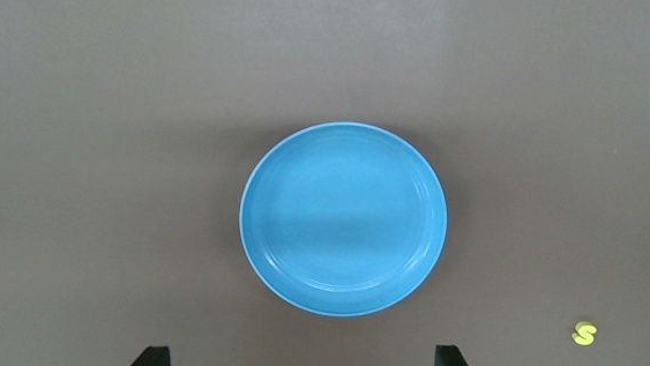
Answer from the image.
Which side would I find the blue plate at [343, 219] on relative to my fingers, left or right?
right
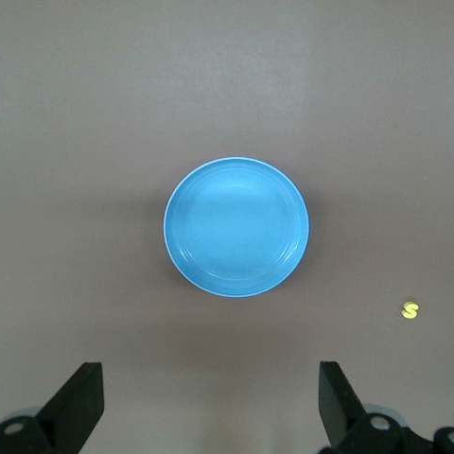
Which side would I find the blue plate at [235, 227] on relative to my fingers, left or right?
right
